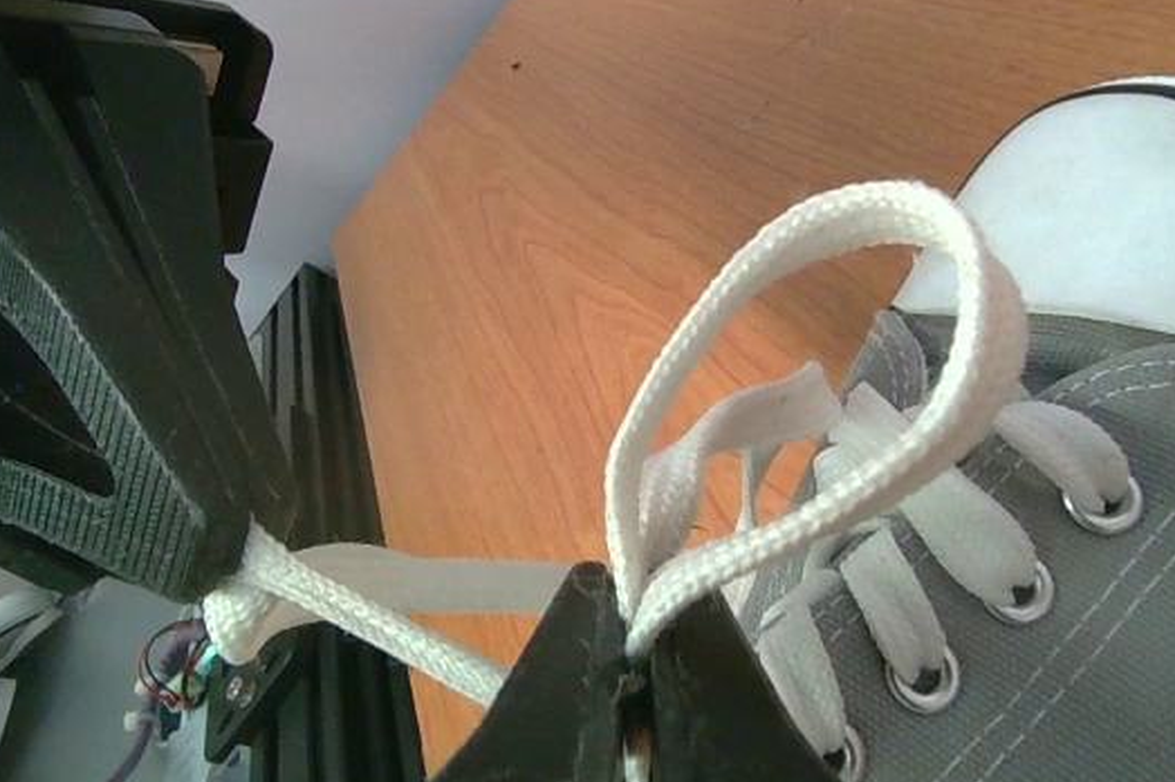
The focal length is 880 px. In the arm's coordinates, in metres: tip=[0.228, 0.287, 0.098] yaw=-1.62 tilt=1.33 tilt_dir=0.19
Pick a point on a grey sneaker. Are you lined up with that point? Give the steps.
Grey sneaker: pixel (1151, 689)
Where the gripper would land if it went straight down: (836, 702)
Gap right in the image ≈ 0.032 m
Gap up in the image ≈ -0.002 m
Image right, in the arm's axes = (cos(yaw), sin(yaw)) = (cos(-1.62), sin(-1.62)) = (-0.049, -0.999)
Image up, in the arm's axes = (-sin(yaw), cos(yaw)) = (0.999, -0.049)
Move = gap right × image right + gap up × image up = 0.032 × (-0.049, -0.999) + (-0.002) × (0.999, -0.049) = (-0.004, -0.032) m
New position = tip + move = (0.228, 0.287) + (-0.004, -0.032) = (0.224, 0.255) m
Distance to move = √((-0.004)² + (-0.032)²) = 0.032 m
Lined up (within 0.02 m)? 0.032 ≥ 0.02, so no
